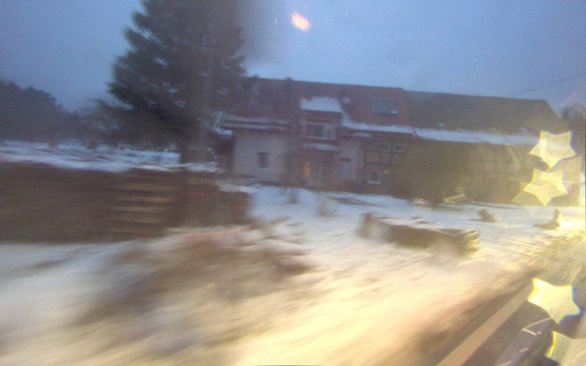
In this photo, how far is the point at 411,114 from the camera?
25.3 metres

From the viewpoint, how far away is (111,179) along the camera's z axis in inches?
265

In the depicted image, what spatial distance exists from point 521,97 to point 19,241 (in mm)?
34636

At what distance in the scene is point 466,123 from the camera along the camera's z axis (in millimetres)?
24641

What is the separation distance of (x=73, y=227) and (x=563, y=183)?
1196 inches

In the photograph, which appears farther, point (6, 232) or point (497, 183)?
point (497, 183)

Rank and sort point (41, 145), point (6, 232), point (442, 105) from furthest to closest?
point (442, 105), point (41, 145), point (6, 232)

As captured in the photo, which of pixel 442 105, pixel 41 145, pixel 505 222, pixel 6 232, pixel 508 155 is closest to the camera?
pixel 6 232

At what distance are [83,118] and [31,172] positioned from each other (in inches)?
664

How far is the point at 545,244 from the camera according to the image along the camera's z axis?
7109 mm

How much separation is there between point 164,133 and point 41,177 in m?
15.9

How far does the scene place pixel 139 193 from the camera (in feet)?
23.4

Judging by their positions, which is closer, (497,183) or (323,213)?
(323,213)

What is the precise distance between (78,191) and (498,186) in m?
26.4

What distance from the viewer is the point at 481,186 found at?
23063 mm

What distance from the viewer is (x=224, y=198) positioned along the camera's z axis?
8.71m

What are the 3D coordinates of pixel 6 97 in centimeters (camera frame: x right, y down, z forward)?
(-1208, -338, 1296)

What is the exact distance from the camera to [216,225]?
8.11 metres

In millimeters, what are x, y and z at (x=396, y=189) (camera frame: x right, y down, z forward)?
(7146, 670, 20268)

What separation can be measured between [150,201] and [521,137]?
1067 inches

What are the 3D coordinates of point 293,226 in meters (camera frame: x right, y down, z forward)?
(0.13, 1.25, 8.40)

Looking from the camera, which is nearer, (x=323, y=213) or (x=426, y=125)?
(x=323, y=213)

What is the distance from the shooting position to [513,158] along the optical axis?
75.7 feet
